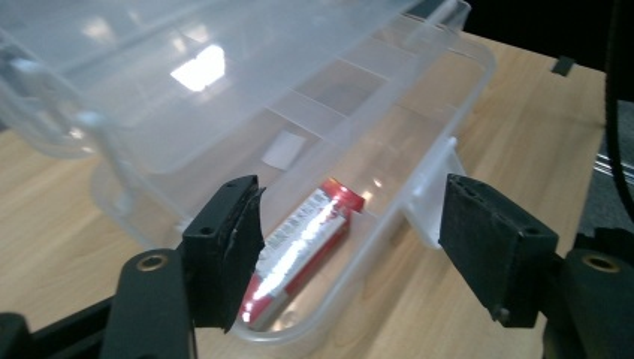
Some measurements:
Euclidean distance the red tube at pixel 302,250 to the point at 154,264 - 203 mm
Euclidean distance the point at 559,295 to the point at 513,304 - 10 mm
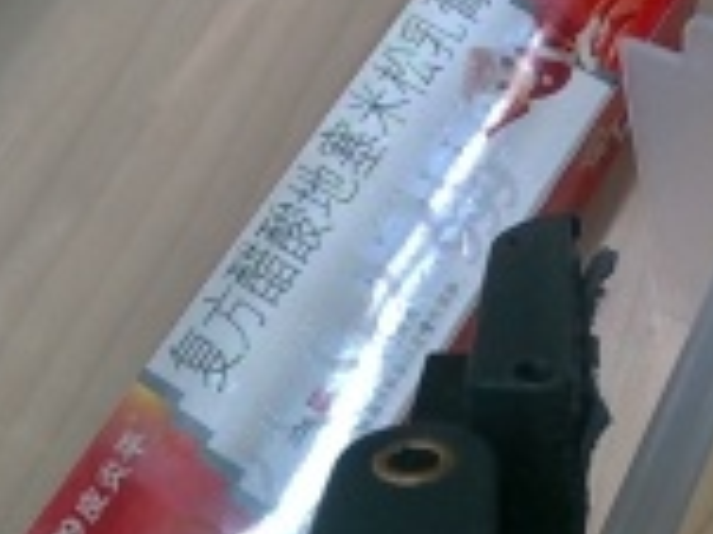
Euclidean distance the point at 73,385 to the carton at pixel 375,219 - 67 mm
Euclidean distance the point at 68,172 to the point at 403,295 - 81 mm
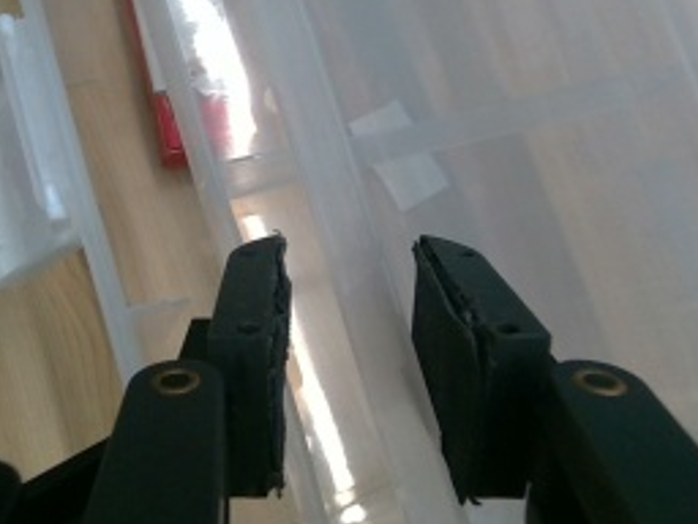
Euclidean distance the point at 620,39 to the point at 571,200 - 70 mm
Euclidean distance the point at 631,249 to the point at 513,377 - 168 mm
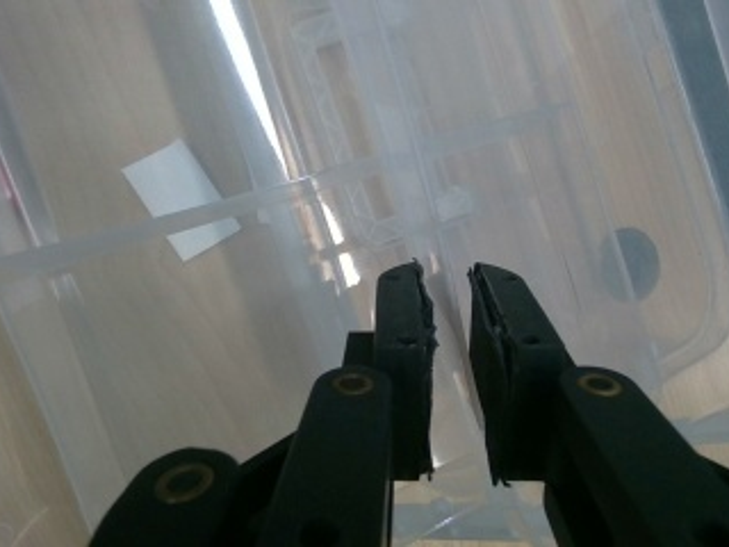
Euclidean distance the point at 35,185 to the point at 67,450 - 122 mm
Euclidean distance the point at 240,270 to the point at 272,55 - 122 mm
